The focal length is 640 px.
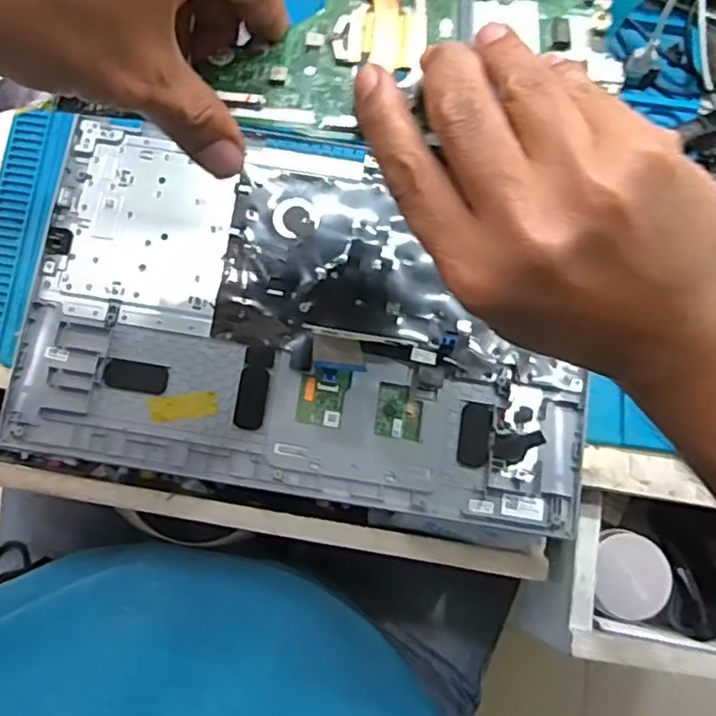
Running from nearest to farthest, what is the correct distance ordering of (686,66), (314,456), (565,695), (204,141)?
(204,141) → (314,456) → (686,66) → (565,695)

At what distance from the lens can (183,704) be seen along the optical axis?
269mm

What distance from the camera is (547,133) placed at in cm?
21.5

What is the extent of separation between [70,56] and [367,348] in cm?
27.1

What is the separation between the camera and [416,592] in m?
0.560

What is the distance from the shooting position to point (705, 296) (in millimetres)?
232

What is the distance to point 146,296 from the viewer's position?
403mm

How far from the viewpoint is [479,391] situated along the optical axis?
1.379 feet

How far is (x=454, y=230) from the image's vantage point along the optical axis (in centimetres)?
22.2

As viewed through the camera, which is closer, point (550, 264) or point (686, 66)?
point (550, 264)

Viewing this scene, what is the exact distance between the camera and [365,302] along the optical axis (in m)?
0.424

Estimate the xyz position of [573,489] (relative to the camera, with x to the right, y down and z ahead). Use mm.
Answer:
(131, 81, 416)

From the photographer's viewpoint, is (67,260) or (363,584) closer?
(67,260)

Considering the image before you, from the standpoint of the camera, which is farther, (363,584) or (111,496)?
(363,584)

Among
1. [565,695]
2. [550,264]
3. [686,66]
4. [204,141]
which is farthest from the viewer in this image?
[565,695]

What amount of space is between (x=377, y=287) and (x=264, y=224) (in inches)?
3.40

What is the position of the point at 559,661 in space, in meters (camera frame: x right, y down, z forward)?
(0.338, 0.524, 1.156)

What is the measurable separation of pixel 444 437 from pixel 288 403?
0.102 m

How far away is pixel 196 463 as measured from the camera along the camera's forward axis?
384 mm

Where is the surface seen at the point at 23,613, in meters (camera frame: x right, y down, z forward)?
(-0.176, 0.134, 0.316)

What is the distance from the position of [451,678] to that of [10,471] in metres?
0.396

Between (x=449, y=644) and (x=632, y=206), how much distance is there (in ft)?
1.506

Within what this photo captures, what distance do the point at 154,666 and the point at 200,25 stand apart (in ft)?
0.934
